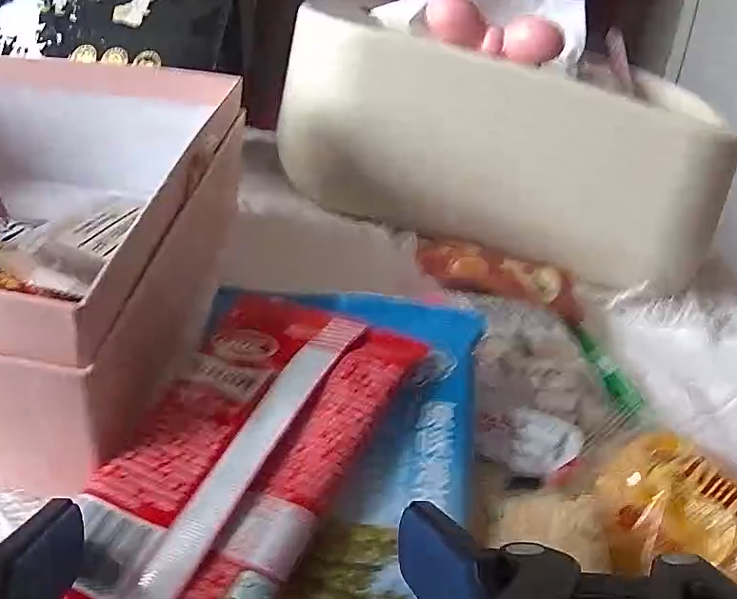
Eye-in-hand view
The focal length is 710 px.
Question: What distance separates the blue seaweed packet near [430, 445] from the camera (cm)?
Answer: 18.4

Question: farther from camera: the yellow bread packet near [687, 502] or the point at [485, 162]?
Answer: point at [485, 162]

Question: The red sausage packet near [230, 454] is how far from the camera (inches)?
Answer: 6.6

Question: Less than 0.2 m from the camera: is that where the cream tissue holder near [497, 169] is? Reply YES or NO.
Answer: NO

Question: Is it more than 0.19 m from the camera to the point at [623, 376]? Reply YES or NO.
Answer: YES

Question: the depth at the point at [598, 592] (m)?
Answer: 0.088

